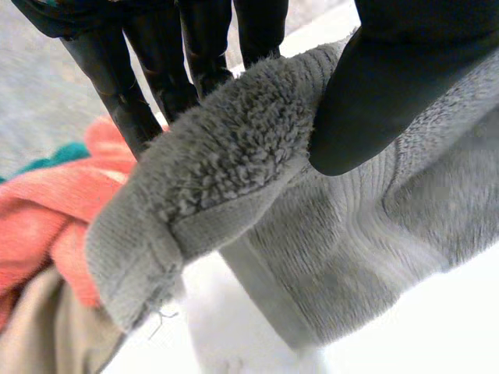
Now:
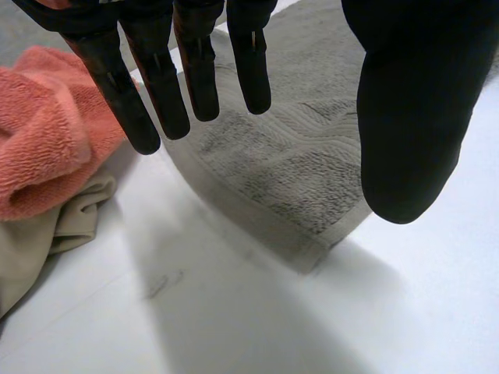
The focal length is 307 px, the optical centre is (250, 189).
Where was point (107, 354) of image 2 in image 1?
out of view
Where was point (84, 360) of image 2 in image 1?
out of view
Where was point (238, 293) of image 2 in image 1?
out of view
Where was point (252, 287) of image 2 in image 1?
out of view
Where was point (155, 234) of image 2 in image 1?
[216, 313]
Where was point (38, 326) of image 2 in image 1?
out of view
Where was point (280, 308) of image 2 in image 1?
out of view
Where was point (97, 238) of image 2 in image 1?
[163, 308]
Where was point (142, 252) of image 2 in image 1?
[205, 331]
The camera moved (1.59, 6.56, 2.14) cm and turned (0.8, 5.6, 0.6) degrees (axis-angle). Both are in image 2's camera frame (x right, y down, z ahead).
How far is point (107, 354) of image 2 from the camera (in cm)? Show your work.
Match in image 1: out of view, so can't triangulate
Depth by eye ≈ 15.1 cm
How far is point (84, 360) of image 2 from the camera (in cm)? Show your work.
Match in image 1: out of view, so can't triangulate
Depth by eye ≈ 15.3 cm
